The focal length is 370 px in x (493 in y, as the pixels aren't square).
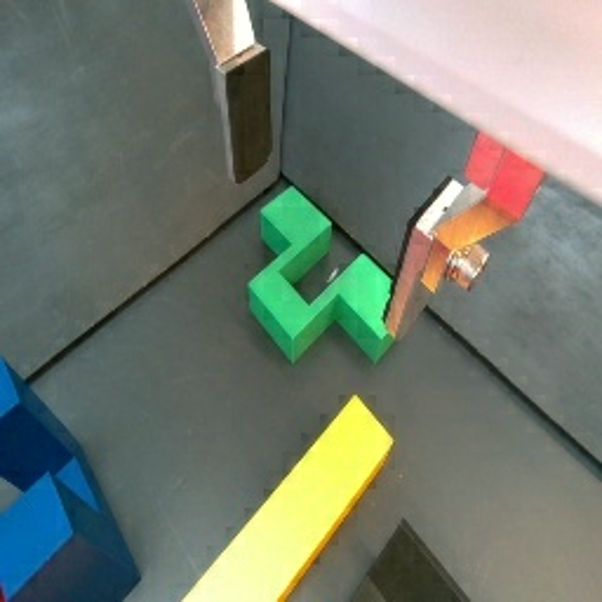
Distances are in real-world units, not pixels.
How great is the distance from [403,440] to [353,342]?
0.08 m

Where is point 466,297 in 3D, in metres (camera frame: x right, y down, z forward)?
(0.157, -0.004, 0.334)

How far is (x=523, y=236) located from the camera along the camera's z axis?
0.920 ft

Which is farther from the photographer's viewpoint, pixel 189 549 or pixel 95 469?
pixel 95 469

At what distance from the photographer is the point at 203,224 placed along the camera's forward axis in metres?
0.39

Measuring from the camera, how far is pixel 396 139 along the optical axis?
35.0 cm

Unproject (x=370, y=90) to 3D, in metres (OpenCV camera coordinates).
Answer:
(0.073, -0.152, 0.349)

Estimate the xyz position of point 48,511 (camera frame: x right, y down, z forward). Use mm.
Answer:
(-119, 75, 176)

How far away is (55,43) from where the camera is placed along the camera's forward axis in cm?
28.2

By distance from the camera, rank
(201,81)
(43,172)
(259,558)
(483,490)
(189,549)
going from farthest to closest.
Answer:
(201,81) → (43,172) → (483,490) → (189,549) → (259,558)

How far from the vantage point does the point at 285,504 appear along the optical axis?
0.24 meters

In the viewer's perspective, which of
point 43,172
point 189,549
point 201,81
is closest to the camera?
point 189,549

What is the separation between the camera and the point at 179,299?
0.36m

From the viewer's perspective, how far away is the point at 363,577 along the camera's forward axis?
252 millimetres

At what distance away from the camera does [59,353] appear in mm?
331

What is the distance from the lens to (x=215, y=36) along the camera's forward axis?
126 millimetres

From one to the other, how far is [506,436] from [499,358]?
0.05 meters

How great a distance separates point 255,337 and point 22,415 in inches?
7.13

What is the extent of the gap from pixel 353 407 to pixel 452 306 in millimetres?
136

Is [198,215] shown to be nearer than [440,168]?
No

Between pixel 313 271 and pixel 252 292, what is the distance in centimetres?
7.7

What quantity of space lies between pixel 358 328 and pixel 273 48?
0.762 ft

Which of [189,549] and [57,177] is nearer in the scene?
[189,549]
